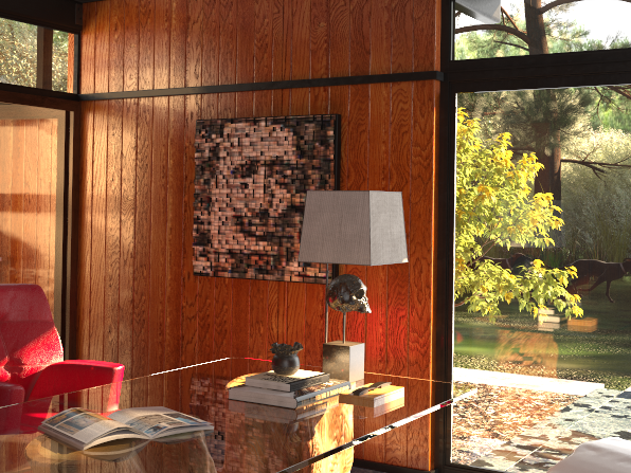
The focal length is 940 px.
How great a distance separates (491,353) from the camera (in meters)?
4.49

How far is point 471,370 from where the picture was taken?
4550 mm

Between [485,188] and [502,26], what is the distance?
30.5 inches

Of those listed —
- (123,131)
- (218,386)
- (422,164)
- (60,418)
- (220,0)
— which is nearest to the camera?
(60,418)

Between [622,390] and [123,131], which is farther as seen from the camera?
[123,131]

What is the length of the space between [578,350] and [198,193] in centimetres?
219

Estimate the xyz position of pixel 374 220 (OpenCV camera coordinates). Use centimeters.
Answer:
(22, -6, 348)

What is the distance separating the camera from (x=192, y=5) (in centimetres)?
529

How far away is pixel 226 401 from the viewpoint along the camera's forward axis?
3.23 meters

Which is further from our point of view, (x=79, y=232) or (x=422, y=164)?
(x=79, y=232)

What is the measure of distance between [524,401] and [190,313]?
1.94 meters

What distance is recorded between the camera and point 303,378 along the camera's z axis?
3307 mm

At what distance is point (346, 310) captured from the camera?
362 cm

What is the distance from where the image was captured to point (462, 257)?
456cm

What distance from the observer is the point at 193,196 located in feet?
17.4

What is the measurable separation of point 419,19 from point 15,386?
255cm

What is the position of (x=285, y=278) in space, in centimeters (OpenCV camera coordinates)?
(-16, 22, 491)

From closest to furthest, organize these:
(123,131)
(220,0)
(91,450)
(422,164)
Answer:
(91,450) → (422,164) → (220,0) → (123,131)

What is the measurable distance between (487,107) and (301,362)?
1.63m

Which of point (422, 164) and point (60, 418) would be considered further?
point (422, 164)

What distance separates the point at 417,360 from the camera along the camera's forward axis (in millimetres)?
4607

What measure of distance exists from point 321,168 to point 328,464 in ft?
5.83

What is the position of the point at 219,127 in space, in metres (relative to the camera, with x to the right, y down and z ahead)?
(-0.52, -0.60, 5.11)
